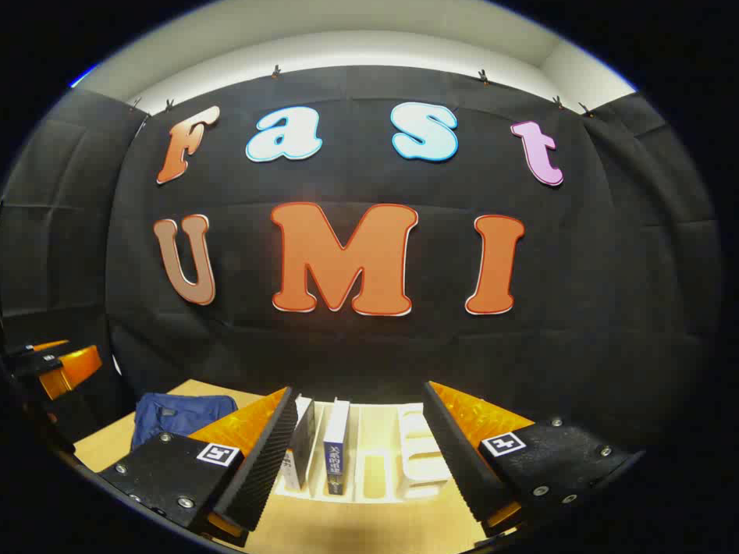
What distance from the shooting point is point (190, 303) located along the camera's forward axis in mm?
602

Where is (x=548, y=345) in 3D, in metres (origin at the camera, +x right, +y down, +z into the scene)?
(0.583, 0.239, 0.624)

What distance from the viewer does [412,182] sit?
0.556m

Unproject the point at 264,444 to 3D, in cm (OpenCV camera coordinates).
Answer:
(-4.0, 7.6, 7.2)

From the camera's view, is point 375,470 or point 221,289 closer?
point 375,470

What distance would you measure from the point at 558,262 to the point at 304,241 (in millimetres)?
710

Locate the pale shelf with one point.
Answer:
[421,455]

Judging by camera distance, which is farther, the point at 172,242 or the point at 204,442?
the point at 172,242

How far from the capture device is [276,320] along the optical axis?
61.5cm

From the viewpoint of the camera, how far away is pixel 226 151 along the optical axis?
0.521 metres

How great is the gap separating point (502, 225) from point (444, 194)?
17.3cm

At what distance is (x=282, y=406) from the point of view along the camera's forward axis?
11.0 centimetres

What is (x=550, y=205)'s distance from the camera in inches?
22.40

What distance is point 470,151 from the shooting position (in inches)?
21.63

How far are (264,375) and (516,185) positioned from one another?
96.8 centimetres

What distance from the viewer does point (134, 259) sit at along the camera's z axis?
0.549 metres

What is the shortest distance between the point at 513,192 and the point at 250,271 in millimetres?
738

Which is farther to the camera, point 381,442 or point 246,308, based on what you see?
point 246,308
